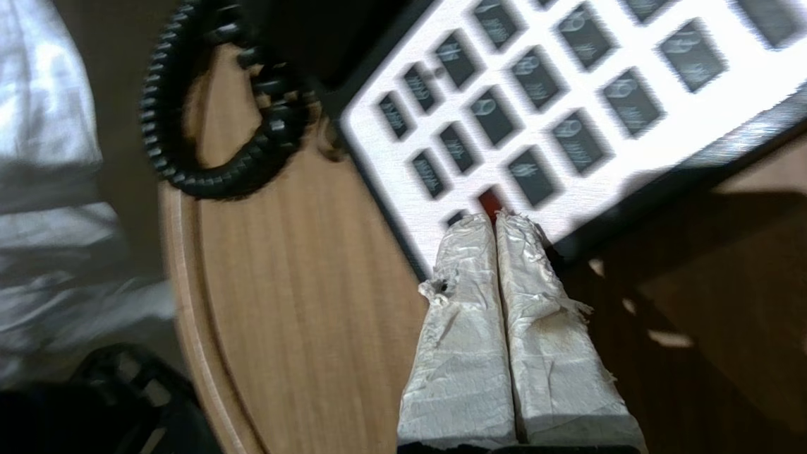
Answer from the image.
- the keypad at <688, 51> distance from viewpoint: 9.9 cm
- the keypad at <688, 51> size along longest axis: 1.3 cm
